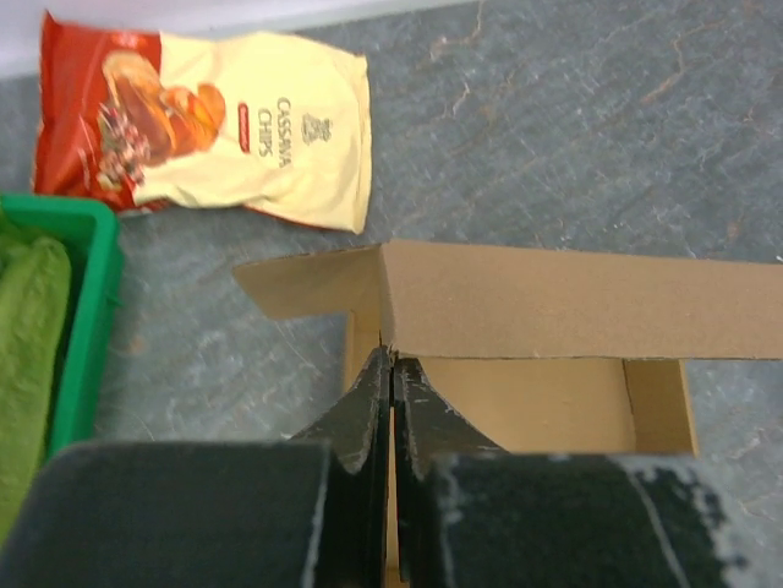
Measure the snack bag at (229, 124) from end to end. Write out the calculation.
Actual size: about 25.9 cm
Edges: (41, 108), (370, 137)
Size in the image = sqrt((370 - 41)^2 + (137 - 108)^2) = 330 px
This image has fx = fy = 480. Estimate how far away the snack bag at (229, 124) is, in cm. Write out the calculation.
Distance from the camera = focal length * actual size / size in the image = 480 * 25.9 / 330 = 37.7 cm
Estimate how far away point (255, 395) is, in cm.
37.4
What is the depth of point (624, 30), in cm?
55.0
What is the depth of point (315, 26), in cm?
48.2
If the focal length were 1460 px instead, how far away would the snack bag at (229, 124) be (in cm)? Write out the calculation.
Distance from the camera = focal length * actual size / size in the image = 1460 * 25.9 / 330 = 114.6 cm
